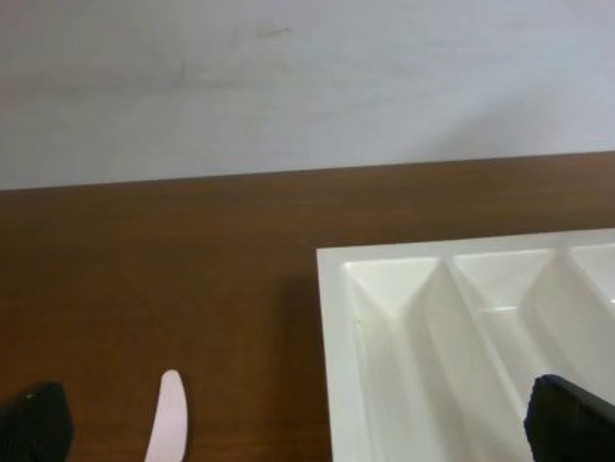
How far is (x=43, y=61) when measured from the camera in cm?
55.2

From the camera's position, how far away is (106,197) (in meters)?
0.595

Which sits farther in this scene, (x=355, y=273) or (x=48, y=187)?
(x=48, y=187)

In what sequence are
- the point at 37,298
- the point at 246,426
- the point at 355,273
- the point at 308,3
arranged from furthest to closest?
the point at 308,3, the point at 37,298, the point at 355,273, the point at 246,426

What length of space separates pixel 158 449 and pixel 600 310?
279mm

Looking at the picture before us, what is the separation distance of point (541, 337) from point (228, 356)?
222mm

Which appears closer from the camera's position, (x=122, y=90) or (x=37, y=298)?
(x=37, y=298)

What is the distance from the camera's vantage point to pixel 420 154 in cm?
61.3

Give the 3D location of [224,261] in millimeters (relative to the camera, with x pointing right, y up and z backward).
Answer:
(-78, -29, -454)

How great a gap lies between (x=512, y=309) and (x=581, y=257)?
6.1cm

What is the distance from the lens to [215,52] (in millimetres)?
549

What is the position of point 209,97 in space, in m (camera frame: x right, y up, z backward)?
(-0.117, 0.158, -0.574)

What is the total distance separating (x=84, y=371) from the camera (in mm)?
341

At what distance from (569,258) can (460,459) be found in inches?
6.34

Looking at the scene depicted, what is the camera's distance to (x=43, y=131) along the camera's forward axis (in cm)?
59.2

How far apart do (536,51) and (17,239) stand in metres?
0.617

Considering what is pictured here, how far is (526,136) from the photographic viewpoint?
0.603m

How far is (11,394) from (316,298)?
9.01 inches

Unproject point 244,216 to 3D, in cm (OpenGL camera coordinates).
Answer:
(-6.8, 1.5, -52.4)

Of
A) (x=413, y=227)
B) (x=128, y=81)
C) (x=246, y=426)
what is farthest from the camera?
(x=128, y=81)

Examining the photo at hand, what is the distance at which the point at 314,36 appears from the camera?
21.34 inches

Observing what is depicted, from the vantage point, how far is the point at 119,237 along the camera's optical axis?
504mm

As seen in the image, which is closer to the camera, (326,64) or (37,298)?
(37,298)
